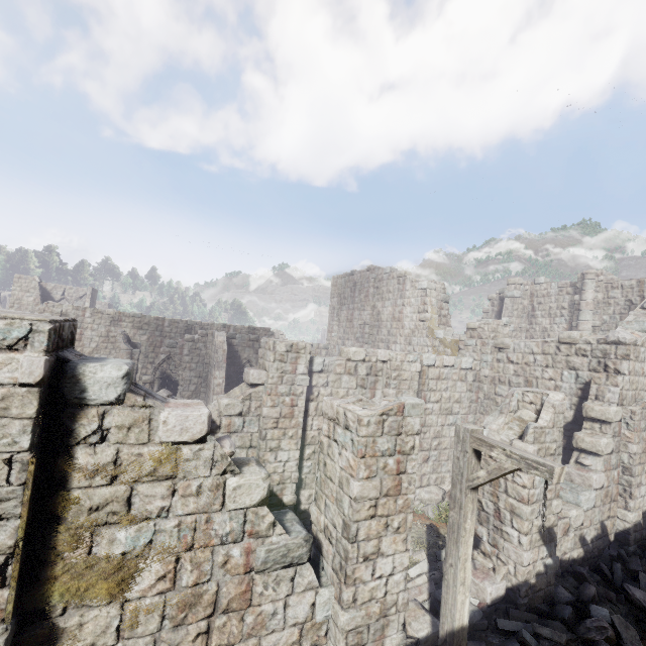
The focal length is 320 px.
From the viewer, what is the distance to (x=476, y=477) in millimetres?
4785

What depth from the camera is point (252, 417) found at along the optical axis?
32.0ft

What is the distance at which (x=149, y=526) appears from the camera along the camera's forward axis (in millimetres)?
4070

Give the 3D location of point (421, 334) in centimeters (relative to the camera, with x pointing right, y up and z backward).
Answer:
(564, -67, -1852)

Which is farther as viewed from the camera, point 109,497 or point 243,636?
point 243,636

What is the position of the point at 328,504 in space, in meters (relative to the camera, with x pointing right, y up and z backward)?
(0.10, -3.23, -5.76)

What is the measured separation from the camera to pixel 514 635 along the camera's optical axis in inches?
260

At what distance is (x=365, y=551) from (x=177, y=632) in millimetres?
2802

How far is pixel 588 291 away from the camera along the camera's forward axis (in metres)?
19.1

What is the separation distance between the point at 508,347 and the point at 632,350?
13.1 feet

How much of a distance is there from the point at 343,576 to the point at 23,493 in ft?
14.7

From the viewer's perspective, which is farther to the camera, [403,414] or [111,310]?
[111,310]

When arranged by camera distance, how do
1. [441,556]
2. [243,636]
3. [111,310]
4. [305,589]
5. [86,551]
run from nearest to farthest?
1. [86,551]
2. [243,636]
3. [305,589]
4. [441,556]
5. [111,310]

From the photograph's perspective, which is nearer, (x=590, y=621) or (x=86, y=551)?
(x=86, y=551)

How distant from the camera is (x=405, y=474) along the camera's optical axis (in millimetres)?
5594

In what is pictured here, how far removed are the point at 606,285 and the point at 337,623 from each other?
22.4 meters

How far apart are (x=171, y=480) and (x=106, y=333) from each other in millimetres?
23277

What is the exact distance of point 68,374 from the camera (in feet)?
12.0

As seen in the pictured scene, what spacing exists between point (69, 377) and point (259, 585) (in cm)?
393

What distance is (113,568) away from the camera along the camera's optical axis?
152 inches

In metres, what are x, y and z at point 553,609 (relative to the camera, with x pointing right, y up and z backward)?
(5.35, -6.63, -7.49)

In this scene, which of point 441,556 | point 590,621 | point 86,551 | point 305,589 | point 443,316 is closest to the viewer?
point 86,551

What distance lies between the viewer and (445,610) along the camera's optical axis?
496cm
